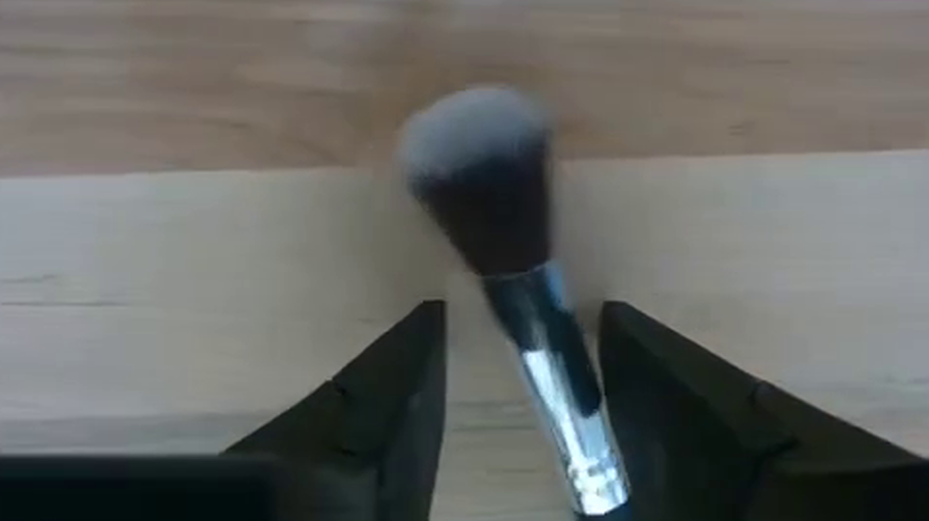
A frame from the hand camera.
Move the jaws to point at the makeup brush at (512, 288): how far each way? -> left: 0.3 cm, up: 0.9 cm
